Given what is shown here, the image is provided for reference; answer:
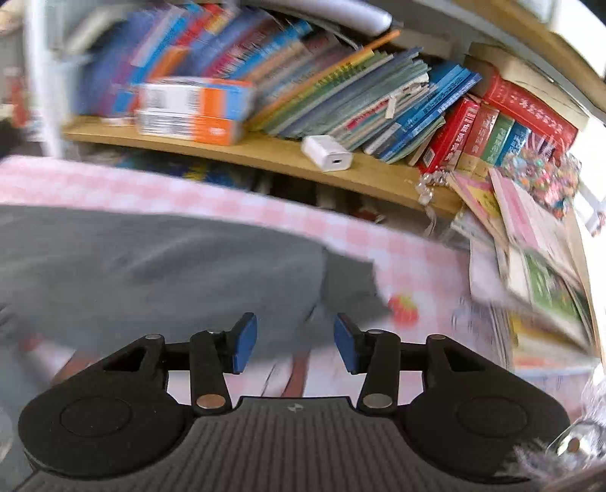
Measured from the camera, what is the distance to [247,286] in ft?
0.773

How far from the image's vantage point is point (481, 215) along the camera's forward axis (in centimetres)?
25.9

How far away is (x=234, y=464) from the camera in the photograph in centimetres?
3.9

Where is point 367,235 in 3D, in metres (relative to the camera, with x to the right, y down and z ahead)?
(0.086, -0.020, 0.327)

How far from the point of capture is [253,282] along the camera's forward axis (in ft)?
0.782

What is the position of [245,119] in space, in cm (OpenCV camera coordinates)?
(-6.7, -18.5, 35.8)

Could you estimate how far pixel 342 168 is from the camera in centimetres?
34.0

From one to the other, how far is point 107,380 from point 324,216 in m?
0.302

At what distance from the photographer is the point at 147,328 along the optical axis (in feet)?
0.631

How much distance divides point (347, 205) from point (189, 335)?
1.097ft

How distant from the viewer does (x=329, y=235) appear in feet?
1.034

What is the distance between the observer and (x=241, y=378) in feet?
0.635

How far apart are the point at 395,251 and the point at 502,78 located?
296 millimetres

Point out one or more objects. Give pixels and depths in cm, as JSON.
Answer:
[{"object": "bookshelf", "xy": [265, 151], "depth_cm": 34.8}]

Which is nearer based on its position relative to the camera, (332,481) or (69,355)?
(332,481)

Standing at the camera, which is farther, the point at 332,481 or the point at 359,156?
the point at 359,156

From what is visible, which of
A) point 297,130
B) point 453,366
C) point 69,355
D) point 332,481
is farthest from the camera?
point 297,130

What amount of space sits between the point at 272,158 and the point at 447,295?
0.867 feet
